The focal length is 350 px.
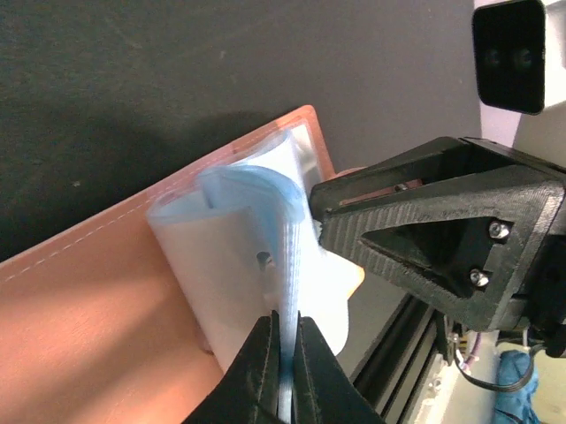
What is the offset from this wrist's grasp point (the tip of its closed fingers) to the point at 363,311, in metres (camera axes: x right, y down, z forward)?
(0.050, 0.029, 0.126)

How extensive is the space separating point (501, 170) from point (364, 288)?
0.388 feet

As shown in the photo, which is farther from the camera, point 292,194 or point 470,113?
point 470,113

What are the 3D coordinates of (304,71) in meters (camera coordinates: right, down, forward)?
(0.010, -0.070, 0.171)

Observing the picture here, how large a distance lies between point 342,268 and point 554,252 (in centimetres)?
8.5

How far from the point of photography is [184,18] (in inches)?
4.56

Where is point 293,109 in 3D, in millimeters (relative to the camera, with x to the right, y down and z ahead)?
(4, -50, 163)

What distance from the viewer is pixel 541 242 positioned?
12.1 centimetres

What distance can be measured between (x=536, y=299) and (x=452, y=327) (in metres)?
0.251

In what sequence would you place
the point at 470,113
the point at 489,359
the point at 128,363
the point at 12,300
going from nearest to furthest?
1. the point at 12,300
2. the point at 128,363
3. the point at 470,113
4. the point at 489,359

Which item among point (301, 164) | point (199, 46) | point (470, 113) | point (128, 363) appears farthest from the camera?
point (470, 113)

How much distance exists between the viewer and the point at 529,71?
0.423ft

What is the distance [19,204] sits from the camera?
80mm

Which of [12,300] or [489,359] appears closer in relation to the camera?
[12,300]

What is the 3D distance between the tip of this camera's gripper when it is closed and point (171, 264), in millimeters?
41

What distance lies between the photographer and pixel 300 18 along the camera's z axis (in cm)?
16.7

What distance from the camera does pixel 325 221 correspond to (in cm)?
13.4

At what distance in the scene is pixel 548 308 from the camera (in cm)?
13.1

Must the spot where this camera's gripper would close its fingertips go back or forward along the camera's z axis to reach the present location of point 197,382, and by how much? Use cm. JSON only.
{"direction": "forward", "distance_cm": 2.3}

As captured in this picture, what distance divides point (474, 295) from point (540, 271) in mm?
25

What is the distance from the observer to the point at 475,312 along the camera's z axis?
0.134 metres

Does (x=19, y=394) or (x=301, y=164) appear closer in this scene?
(x=19, y=394)

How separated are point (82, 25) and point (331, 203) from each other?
0.361 feet

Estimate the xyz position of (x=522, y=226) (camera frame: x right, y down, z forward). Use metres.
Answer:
(0.082, 0.004, 0.119)

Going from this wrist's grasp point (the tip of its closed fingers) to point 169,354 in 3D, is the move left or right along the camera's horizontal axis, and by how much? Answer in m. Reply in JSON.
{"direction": "left", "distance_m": 0.037}

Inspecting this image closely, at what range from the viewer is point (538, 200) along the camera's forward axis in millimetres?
114

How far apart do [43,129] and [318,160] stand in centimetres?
11.8
